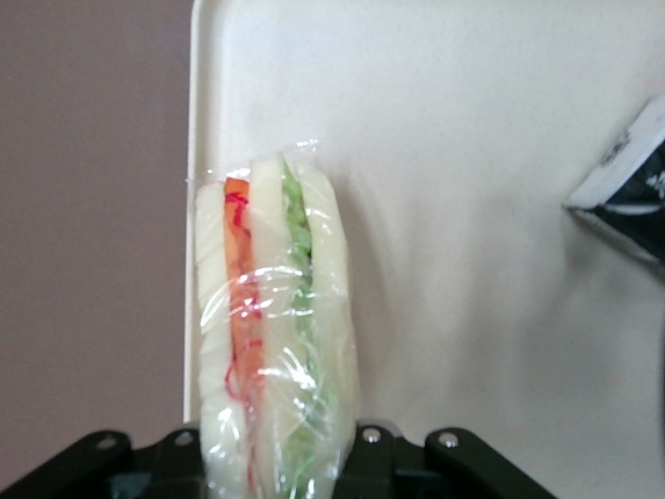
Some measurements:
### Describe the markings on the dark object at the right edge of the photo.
White markings on black

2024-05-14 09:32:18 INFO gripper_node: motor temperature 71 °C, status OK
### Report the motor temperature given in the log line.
71 °C

### Is the sandwich at (276, 347) nearer than 70mm to the camera or not?
no

### If you stretched a string from the spot at (647, 190) straight to the tray at (471, 196), how long would it be?
~62mm

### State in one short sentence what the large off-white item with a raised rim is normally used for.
It is used for holding or carrying items.

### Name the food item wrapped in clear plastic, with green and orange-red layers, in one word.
Sandwich

